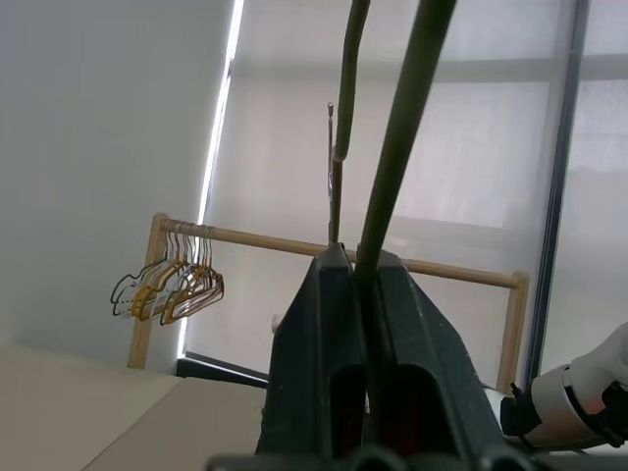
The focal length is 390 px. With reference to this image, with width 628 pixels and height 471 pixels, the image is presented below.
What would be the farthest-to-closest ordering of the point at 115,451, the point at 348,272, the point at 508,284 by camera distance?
the point at 508,284 → the point at 115,451 → the point at 348,272

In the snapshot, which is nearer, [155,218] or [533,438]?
[533,438]

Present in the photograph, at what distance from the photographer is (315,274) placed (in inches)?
2.99

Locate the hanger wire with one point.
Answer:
(392, 147)

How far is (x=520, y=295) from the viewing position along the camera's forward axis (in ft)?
2.481

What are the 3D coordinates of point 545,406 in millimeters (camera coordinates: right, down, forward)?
(198, 146, 326)

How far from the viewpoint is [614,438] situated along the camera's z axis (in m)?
0.293

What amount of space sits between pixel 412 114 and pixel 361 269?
0.030 metres

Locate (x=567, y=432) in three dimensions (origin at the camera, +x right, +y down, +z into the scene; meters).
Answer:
(0.209, 0.161, 0.313)

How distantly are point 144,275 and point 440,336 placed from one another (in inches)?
32.66

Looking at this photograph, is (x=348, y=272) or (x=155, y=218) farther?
(x=155, y=218)

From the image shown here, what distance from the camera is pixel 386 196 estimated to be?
2.64 inches

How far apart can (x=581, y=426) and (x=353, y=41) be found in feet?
1.165

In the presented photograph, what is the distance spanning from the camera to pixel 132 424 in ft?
1.974

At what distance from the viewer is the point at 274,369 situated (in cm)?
6.3

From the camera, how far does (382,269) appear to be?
0.242 feet

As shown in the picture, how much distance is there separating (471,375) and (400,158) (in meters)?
0.037

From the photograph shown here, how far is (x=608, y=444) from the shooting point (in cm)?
29.9
